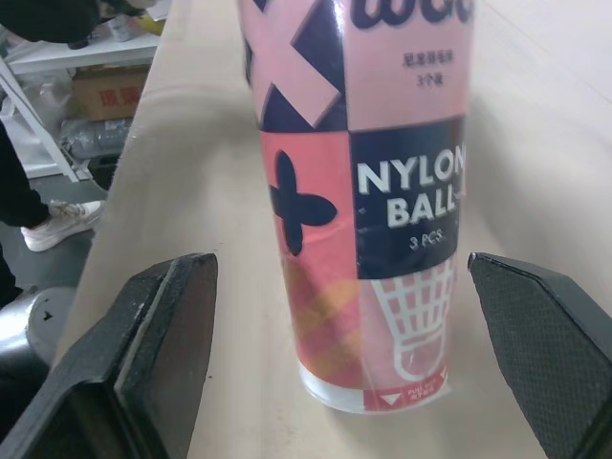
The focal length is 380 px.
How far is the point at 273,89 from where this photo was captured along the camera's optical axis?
0.101 meters

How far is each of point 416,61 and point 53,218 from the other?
1.284m

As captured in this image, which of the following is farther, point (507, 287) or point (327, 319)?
point (327, 319)

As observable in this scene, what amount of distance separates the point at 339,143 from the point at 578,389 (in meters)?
0.071

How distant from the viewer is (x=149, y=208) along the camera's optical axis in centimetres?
25.4

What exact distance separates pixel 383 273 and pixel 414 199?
23 mm

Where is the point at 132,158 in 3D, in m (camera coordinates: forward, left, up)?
(0.295, 0.140, 0.056)

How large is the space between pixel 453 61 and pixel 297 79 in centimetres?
4.0

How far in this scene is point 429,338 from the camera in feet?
0.407

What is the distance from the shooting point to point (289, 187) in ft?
0.358

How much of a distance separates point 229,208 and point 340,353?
0.486 feet

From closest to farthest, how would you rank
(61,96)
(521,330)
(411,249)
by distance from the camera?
(521,330), (411,249), (61,96)

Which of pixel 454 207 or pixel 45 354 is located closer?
pixel 454 207

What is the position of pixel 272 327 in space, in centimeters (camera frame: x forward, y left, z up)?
(18.2, 1.8, -4.8)

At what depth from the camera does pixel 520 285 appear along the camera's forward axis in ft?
0.258

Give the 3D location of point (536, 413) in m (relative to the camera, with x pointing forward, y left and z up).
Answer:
(0.073, -0.045, -0.036)

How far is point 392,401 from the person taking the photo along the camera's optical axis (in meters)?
0.126

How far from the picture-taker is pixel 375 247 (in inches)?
4.18

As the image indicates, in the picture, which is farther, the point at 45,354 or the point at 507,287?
the point at 45,354

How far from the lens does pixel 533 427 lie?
0.245 ft

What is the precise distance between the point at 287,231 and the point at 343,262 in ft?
0.067

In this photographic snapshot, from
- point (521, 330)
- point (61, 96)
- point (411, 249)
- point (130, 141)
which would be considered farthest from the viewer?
point (61, 96)

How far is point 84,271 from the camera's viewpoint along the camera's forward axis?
0.731ft
